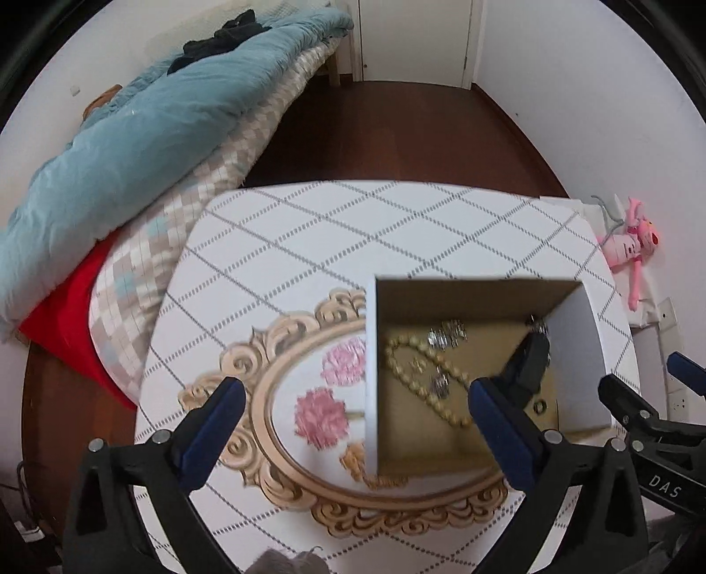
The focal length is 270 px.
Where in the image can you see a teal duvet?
(132,146)

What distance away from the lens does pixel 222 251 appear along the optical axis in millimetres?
276

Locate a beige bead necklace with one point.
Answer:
(407, 378)

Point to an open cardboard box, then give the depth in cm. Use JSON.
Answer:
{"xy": [372, 389], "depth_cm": 13.7}

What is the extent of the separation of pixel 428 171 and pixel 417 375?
102.2cm

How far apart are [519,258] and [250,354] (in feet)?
0.95

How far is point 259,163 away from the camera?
1077 mm

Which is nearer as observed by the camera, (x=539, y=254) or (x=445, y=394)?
(x=445, y=394)

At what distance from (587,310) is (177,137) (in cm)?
50.5

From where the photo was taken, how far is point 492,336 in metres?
0.22

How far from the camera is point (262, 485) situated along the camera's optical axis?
0.555 ft

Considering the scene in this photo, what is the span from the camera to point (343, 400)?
202mm

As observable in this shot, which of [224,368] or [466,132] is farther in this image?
[466,132]

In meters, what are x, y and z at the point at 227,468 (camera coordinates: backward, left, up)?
(-0.175, 0.106, -0.140)

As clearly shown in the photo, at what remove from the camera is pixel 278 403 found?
0.20 metres

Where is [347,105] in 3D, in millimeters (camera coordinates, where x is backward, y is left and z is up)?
(-1339, 45, 1178)

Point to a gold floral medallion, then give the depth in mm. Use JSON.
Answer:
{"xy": [287, 419], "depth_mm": 196}

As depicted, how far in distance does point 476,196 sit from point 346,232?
0.17 m

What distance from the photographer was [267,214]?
0.30m

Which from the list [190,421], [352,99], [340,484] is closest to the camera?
[190,421]

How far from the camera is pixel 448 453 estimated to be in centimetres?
17.6
